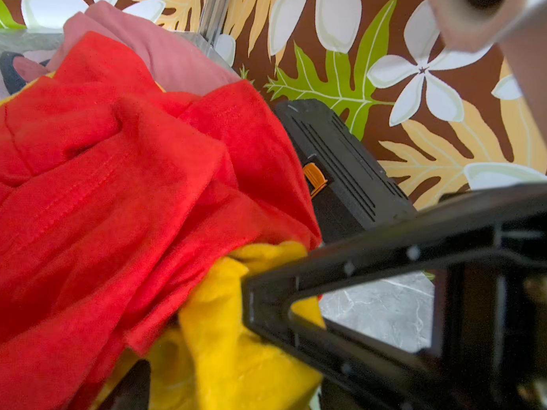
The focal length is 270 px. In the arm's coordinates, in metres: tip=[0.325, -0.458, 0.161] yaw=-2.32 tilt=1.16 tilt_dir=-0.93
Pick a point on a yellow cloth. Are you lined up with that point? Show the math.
Yellow cloth: pixel (232, 390)
Going straight down, the gripper lands at: (233, 379)
Error right in the image ≈ -0.006 m
Error up in the image ≈ -0.005 m
Image right, in the arm's axes = (cos(yaw), sin(yaw)) = (cos(-2.32), sin(-2.32)) = (-0.681, -0.732)
Image up, in the arm's axes = (-sin(yaw), cos(yaw)) = (0.732, -0.681)
Move = error right × image right + error up × image up = -0.006 × (-0.681, -0.732) + (-0.005) × (0.732, -0.681) = (0.000, 0.008) m
Target = tip + move = (0.325, -0.458) + (0.000, 0.008) = (0.325, -0.450) m
Length of the move = √(0.000² + 0.008²) = 0.008 m
Lined up (within 0.02 m)? 0.008 < 0.02, so yes
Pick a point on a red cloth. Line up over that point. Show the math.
Red cloth: pixel (37, 251)
Going straight down, the gripper lands at: (233, 379)
Error right in the image ≈ -0.076 m
Error up in the image ≈ 0.038 m
Image right, in the arm's axes = (cos(yaw), sin(yaw)) = (cos(-2.32), sin(-2.32)) = (-0.681, -0.732)
Image up, in the arm's axes = (-sin(yaw), cos(yaw)) = (0.732, -0.681)
Move = error right × image right + error up × image up = -0.076 × (-0.681, -0.732) + 0.038 × (0.732, -0.681) = (0.080, 0.030) m
Target = tip + move = (0.325, -0.458) + (0.080, 0.030) = (0.405, -0.428) m
Length of the move = √(0.080² + 0.030²) = 0.085 m
Lined up before the move (within 0.02 m)? 0.085 ≥ 0.02, so no
